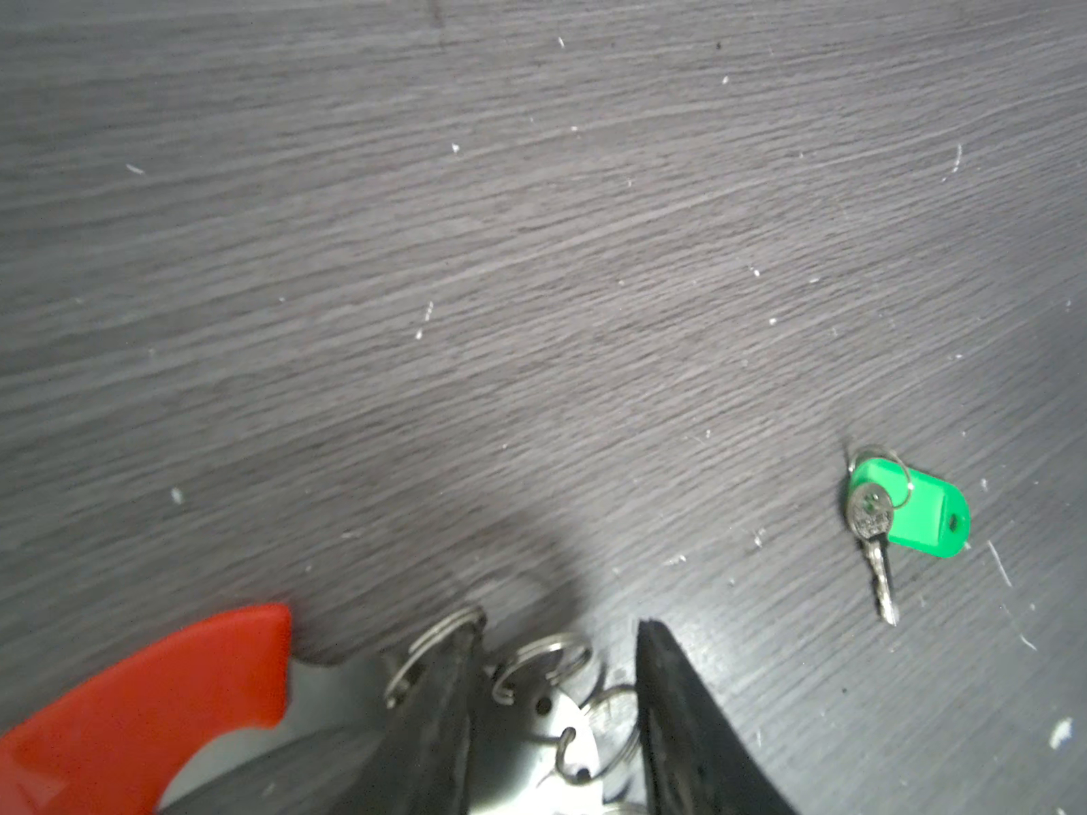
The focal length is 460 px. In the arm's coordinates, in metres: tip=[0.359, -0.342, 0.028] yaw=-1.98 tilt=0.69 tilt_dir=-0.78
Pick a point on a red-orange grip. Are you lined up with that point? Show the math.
Red-orange grip: at (100, 750)
Spot straight below the gripper: (533, 631)
Offset right in the image: about -0.079 m
Offset up in the image: about -0.009 m
Image right, in the arm's axes = (cos(yaw), sin(yaw)) = (cos(-1.98), sin(-1.98)) = (-0.398, -0.917)
Image up, in the arm's axes = (-sin(yaw), cos(yaw)) = (0.917, -0.398)
Move = offset right * image right + offset up * image up = -0.079 * (-0.398, -0.917) + (-0.009) * (0.917, -0.398) = (0.023, 0.076) m
New position = tip + move = (0.359, -0.342) + (0.023, 0.076) = (0.382, -0.266) m
Length of the move = sqrt(0.023^2 + 0.076^2) = 0.079 m
Lined up (within 0.02 m)? 0.079 >= 0.02, so no
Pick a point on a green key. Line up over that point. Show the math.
Green key: at (931, 512)
Spot straight below the gripper: (533, 631)
Offset right in the image: about 0.128 m
Offset up in the image: about 0.023 m
Image right, in the arm's axes = (cos(yaw), sin(yaw)) = (cos(-1.98), sin(-1.98)) = (-0.398, -0.917)
Image up, in the arm's axes = (-sin(yaw), cos(yaw)) = (0.917, -0.398)
Move = offset right * image right + offset up * image up = 0.128 * (-0.398, -0.917) + 0.023 * (0.917, -0.398) = (-0.030, -0.127) m
New position = tip + move = (0.359, -0.342) + (-0.030, -0.127) = (0.329, -0.469) m
Length of the move = sqrt((-0.030)^2 + (-0.127)^2) = 0.130 m
Lined up to begin with (within 0.02 m)? 0.130 >= 0.02, so no
